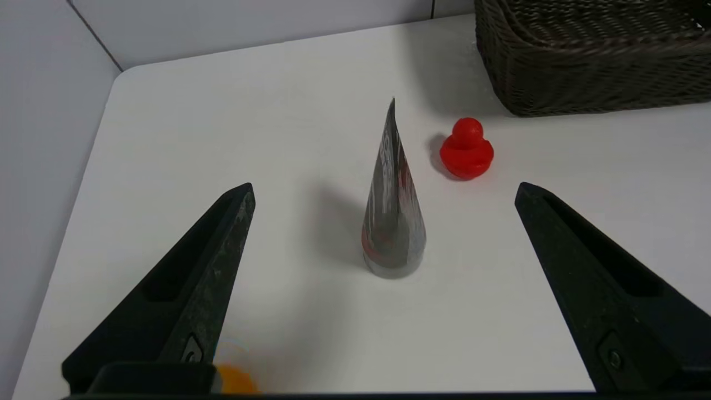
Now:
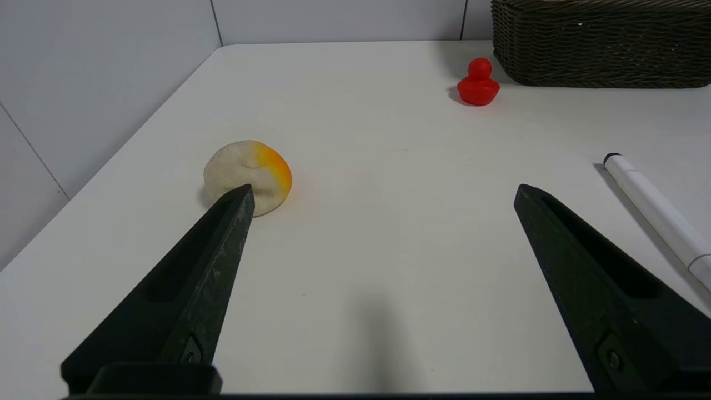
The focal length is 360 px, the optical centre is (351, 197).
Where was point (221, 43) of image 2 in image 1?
[118, 68]
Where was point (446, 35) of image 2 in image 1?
[413, 16]
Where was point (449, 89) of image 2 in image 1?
[428, 144]
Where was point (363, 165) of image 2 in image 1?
[344, 319]
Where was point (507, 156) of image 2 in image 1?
[510, 275]
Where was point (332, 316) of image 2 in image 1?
out of view
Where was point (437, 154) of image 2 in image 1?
[428, 284]
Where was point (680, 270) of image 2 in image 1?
out of view
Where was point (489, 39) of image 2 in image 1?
[463, 13]
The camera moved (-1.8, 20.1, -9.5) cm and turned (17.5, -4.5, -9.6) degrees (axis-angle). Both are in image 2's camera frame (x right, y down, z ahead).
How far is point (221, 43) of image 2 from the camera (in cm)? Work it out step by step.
Match in image 1: (118, 68)
Lens distortion: small
Corrected for the turn = (118, 68) rotated by (-17.5, 4.5, 9.6) degrees = (184, 155)
Parallax in y = 155 − 43 = 112 px
Pixels from centre = 155 − 197 = -42 px
Depth = (focal length × move down − pixels from centre × move ahead) / parallax = (360 × 20.1 − (-42) × (-9.5)) / 112 = (7236 − 399) / 112 = 6837 / 112 = 61.0 cm
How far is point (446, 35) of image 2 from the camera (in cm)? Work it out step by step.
Match in image 1: (413, 16)
Lens distortion: small
Corrected for the turn = (413, 16) rotated by (-17.5, 4.5, 9.6) degrees = (454, 150)
Parallax in y = 150 − 35 = 115 px
Pixels from centre = 150 − 197 = -47 px
Depth = (focal length × move down − pixels from centre × move ahead) / parallax = (360 × 20.1 − (-47) × (-9.5)) / 115 = (7236 − 446.5) / 115 = 6789.5 / 115 = 59.0 cm
